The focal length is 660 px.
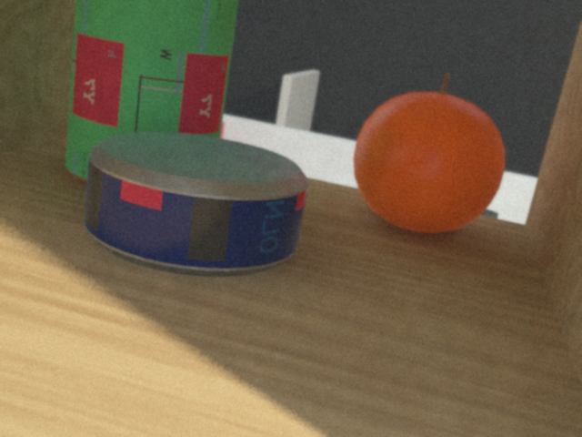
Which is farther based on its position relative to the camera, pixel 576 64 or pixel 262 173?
pixel 576 64

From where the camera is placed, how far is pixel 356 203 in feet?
1.20

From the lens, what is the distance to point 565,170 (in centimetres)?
30.1

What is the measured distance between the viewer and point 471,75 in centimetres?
290.0

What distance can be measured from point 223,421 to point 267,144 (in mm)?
1244

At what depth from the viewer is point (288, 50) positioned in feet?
10.70

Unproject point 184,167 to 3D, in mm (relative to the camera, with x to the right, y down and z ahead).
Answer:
(-38, -18, 234)

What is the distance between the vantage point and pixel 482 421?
0.568 ft

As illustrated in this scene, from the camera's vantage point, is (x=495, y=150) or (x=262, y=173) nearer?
(x=262, y=173)

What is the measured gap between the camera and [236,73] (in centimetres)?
341.3

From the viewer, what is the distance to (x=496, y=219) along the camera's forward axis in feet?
1.25

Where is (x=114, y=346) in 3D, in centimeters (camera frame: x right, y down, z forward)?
(-4.8, 3.5, 17.9)

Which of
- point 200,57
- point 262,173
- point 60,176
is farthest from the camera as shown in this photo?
point 60,176

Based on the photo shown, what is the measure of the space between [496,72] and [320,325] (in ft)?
9.38

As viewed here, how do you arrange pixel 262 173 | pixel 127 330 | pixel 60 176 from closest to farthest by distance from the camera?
pixel 127 330, pixel 262 173, pixel 60 176

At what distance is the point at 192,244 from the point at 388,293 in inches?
2.98

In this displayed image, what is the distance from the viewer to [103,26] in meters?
0.29

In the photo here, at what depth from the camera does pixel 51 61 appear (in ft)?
1.21

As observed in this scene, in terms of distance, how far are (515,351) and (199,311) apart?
0.10m

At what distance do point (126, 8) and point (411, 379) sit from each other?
0.632 ft

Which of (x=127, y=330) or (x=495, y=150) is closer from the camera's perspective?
(x=127, y=330)

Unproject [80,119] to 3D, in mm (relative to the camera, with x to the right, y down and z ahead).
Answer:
(-96, -45, 303)

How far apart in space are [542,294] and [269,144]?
113.3 centimetres
